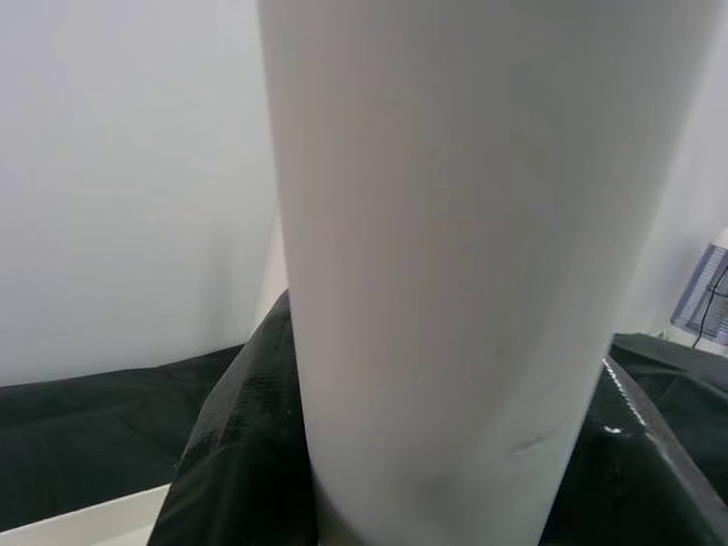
Pixel x=542, y=375 is at a depth of 2.4in.
In the comparison between the wide pale column located at x=455, y=250 and pixel x=149, y=410, the closer to the camera is the wide pale column located at x=455, y=250.
The 3D distance between the wide pale column located at x=455, y=250 and pixel x=149, y=410 comes to 18.2in.
In this photo, of pixel x=488, y=413 and pixel x=21, y=445, the more distant one is pixel x=21, y=445.
From the look of it, pixel x=147, y=403 is 17.3in from the camera.
